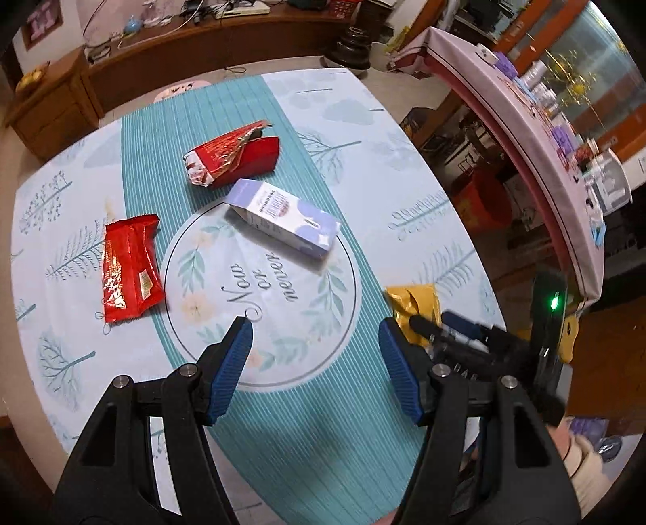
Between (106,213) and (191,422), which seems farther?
(106,213)

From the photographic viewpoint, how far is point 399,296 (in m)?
0.268

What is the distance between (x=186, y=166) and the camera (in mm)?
229

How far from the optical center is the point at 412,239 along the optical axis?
324 millimetres

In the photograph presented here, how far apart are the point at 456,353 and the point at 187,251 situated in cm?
27.8

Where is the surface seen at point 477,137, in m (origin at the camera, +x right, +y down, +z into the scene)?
(0.857, -0.636, 1.014)

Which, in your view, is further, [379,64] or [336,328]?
[379,64]

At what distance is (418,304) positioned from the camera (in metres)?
0.263

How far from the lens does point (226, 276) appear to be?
0.250 m

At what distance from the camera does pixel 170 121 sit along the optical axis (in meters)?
0.283

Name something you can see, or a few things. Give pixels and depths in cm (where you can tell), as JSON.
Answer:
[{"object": "torn red packet", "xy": [230, 157], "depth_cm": 24.1}, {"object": "pink cover", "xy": [524, 133]}, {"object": "white-and-purple carton", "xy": [282, 218], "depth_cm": 24.2}, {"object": "wooden cabinet", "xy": [60, 109]}, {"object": "teal runner", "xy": [323, 444], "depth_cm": 22.0}, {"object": "flat red wrapper", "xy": [129, 266], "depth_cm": 20.6}]

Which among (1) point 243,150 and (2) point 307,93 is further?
(2) point 307,93

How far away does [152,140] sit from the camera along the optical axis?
0.878 ft

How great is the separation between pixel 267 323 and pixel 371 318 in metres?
0.118

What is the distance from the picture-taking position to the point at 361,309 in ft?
0.911

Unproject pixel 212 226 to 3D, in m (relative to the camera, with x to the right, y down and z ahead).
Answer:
(-0.117, -0.034, 0.260)

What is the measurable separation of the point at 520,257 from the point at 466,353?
1.720 m

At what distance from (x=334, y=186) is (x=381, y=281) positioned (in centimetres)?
13.6
